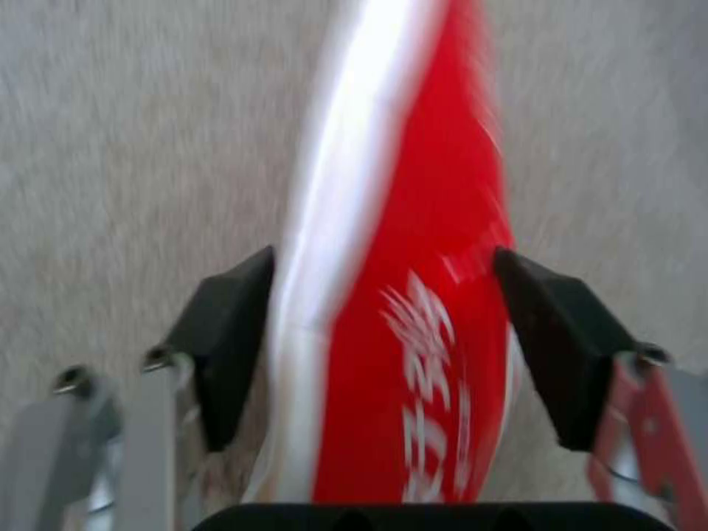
Q1. What's the distance from my viewpoint to the point at (615, 62), in millimetres? Roughly is fine.
A1. 201

Q2. How far is the point at (520, 25) from me, looking through this camera, in millimetres? Roughly is fine.
A2. 192

Q3. Tell me how far into the scene the point at (607, 99) sits, measured from the camera. Answer in millimetres. Roughly is fine.
A3. 191

